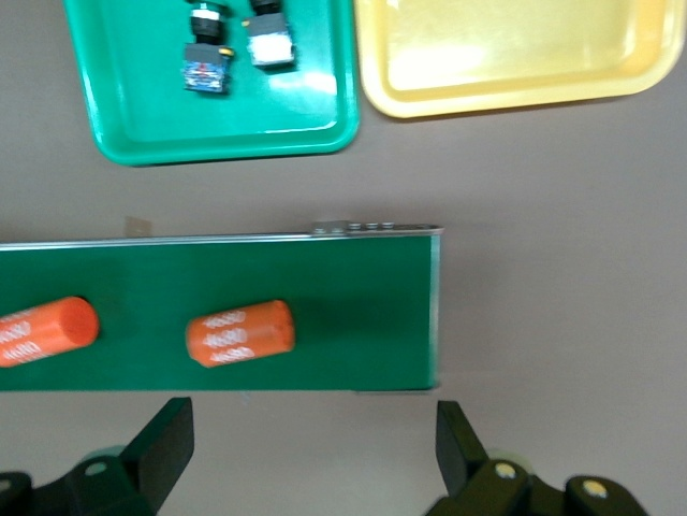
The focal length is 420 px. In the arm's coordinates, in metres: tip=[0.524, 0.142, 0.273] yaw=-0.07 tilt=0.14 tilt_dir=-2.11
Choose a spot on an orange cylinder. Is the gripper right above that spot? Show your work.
Orange cylinder: pixel (256, 330)
Spot straight below the gripper: (346, 270)
Error right in the picture ≈ -0.074 m
Error up in the picture ≈ -0.043 m
Picture right, in the arm's axes = (cos(yaw), sin(yaw)) = (cos(-0.07), sin(-0.07)) = (0.998, -0.070)
Picture up, in the arm's axes = (-sin(yaw), cos(yaw)) = (0.070, 0.998)
Move = error right × picture right + error up × picture up = -0.074 × (0.998, -0.070) + (-0.043) × (0.070, 0.998) = (-0.077, -0.038) m
Target = tip + move = (0.524, 0.142) + (-0.077, -0.038) = (0.447, 0.104) m
Length of the move = √((-0.077)² + (-0.038)²) = 0.086 m
Lined up (within 0.02 m)? 0.086 ≥ 0.02, so no
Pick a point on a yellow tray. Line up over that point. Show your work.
Yellow tray: pixel (435, 56)
Spot straight below the gripper: (346, 270)
Error right in the picture ≈ 0.081 m
Error up in the picture ≈ 0.185 m
Picture right, in the arm's axes = (cos(yaw), sin(yaw)) = (cos(-0.07), sin(-0.07)) = (0.998, -0.070)
Picture up, in the arm's axes = (-sin(yaw), cos(yaw)) = (0.070, 0.998)
Move = error right × picture right + error up × picture up = 0.081 × (0.998, -0.070) + 0.185 × (0.070, 0.998) = (0.094, 0.179) m
Target = tip + move = (0.524, 0.142) + (0.094, 0.179) = (0.618, 0.321) m
Length of the move = √(0.094² + 0.179²) = 0.202 m
Lined up before moving (within 0.02 m)? 0.202 ≥ 0.02, so no
